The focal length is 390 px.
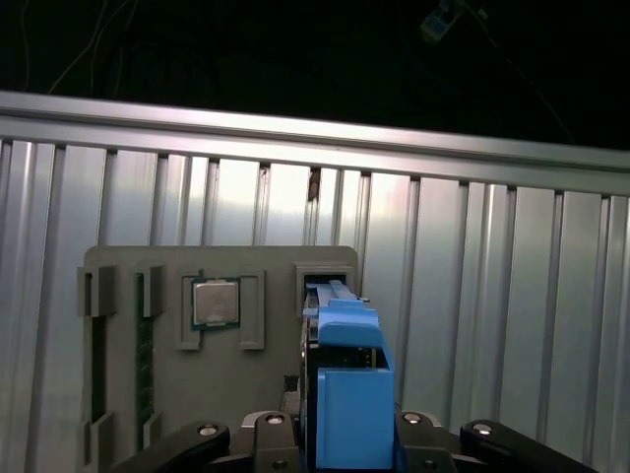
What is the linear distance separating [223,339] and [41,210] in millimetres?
174

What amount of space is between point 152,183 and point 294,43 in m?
0.953

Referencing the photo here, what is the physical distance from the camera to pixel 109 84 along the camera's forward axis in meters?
1.104

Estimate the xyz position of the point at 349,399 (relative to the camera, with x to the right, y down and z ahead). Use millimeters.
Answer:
(9, 43, 105)

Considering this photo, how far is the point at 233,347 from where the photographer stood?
0.964 feet

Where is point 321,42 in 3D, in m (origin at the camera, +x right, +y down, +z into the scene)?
(0.018, -0.567, 1.103)

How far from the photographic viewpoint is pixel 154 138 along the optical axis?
305 millimetres

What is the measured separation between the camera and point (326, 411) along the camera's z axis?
0.342 ft

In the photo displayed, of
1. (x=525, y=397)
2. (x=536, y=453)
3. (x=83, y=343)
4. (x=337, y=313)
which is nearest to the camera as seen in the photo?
(x=536, y=453)

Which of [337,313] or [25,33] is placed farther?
[25,33]

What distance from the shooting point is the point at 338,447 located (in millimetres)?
102

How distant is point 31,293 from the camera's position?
0.976ft

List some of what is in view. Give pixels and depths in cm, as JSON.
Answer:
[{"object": "ribbed metal worktop", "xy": [492, 297], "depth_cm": 31.3}, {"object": "disk", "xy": [351, 389], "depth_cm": 10.6}, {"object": "grey tray", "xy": [227, 395], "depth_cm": 29.4}, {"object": "processor chip", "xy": [215, 303], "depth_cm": 28.7}]

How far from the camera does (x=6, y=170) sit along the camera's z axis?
30.1 cm

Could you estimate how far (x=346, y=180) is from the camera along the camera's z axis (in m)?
0.311

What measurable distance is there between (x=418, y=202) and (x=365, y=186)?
4.5 centimetres

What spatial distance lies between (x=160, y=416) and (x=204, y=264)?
0.392 feet

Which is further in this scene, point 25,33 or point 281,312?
point 25,33
